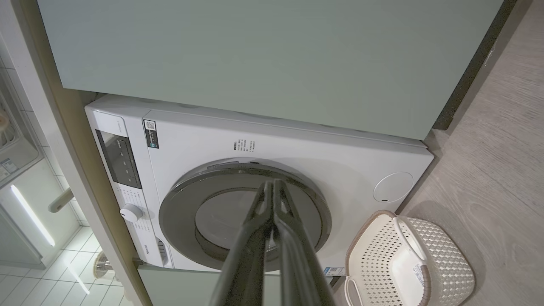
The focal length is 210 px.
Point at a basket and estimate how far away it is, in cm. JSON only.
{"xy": [409, 270], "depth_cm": 57.5}
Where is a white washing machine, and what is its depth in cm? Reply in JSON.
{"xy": [191, 156], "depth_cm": 47.1}
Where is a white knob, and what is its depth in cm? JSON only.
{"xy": [131, 213], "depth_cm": 57.8}
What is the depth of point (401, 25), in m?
0.354
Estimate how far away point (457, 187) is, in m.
0.474
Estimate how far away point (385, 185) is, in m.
0.557
